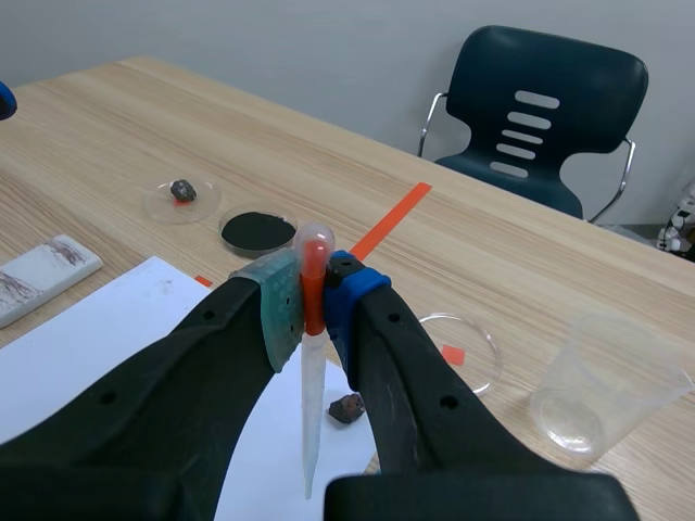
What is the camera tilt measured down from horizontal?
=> Around 43°
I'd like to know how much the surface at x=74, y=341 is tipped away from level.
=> Around 1°
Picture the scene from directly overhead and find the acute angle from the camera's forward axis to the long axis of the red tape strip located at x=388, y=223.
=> Around 28°
